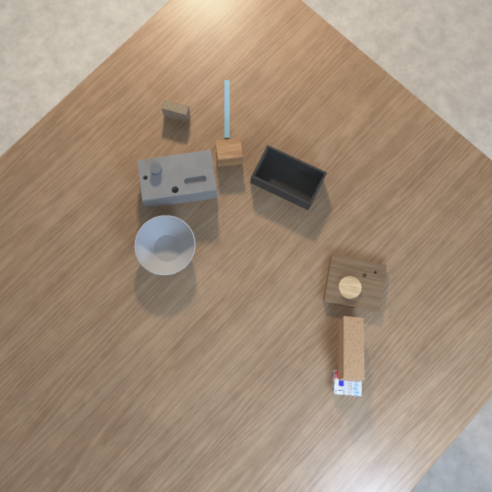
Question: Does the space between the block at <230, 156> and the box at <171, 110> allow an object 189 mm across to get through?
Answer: no

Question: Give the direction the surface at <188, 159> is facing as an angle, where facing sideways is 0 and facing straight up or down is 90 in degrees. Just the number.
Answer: 90

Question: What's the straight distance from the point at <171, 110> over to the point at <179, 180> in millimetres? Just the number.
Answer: 168

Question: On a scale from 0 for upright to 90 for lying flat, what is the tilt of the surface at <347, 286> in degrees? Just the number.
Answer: 90

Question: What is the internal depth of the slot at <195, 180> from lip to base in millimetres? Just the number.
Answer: 6

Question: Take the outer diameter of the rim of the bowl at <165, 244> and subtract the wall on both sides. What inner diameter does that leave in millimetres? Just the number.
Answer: 122

